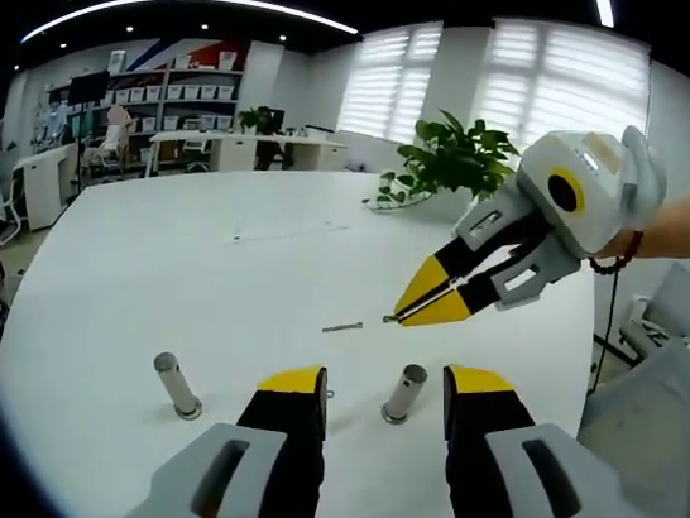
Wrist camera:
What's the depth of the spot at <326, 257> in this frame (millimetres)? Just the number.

468

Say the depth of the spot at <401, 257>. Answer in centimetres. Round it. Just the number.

52

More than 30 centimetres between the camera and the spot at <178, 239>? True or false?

true

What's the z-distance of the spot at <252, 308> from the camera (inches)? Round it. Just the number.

12

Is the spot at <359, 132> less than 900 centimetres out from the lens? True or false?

true

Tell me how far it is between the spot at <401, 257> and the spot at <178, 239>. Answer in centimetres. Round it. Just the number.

43

